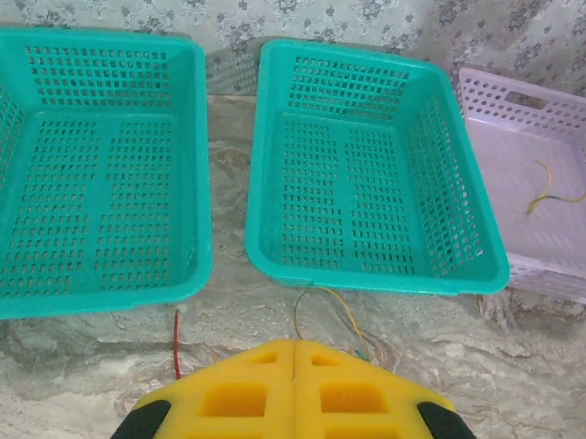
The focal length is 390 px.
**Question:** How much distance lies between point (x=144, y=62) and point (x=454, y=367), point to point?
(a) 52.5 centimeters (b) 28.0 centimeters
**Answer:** a

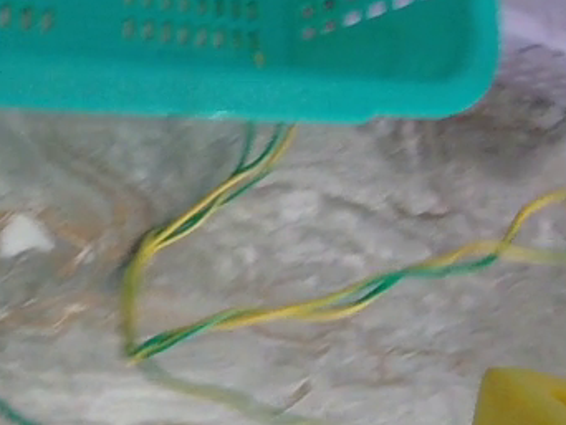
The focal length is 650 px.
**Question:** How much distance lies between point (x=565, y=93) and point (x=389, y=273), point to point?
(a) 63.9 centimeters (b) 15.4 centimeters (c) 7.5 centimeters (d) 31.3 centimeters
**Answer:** b

